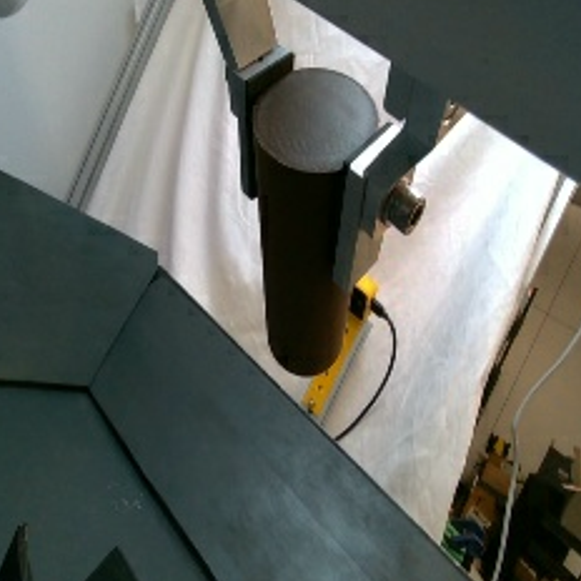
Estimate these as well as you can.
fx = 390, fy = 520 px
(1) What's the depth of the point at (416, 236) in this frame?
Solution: 66.3 cm.
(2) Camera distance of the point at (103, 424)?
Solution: 53.7 cm.
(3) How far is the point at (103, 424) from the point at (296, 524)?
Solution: 28.6 cm.
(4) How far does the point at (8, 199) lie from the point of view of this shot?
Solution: 50.3 cm.
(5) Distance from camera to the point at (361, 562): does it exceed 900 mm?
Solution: Nope.
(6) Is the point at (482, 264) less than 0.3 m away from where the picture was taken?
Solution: Nope.
